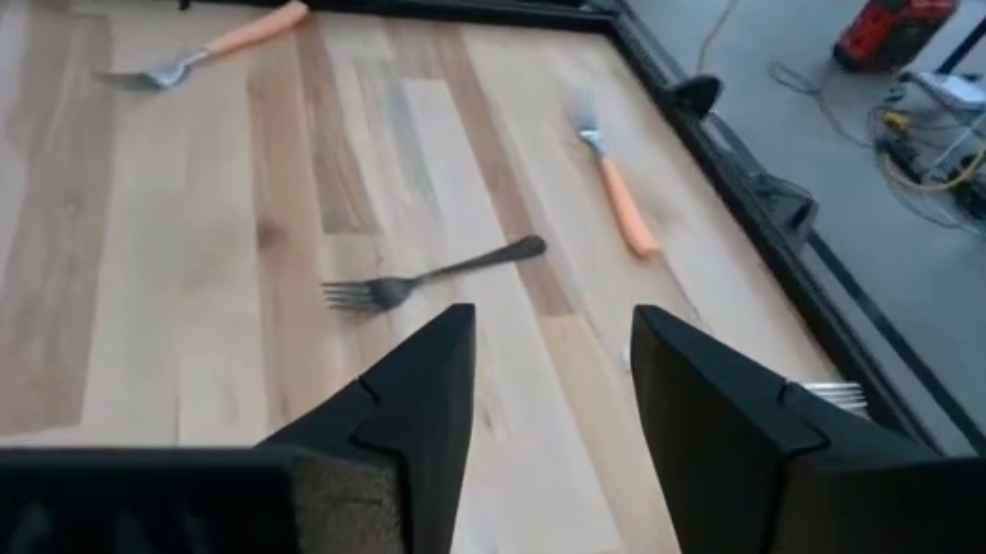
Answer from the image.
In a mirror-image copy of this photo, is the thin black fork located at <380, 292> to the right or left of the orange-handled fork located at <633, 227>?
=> Right.
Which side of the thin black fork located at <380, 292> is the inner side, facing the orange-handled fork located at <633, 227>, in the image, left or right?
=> Right.
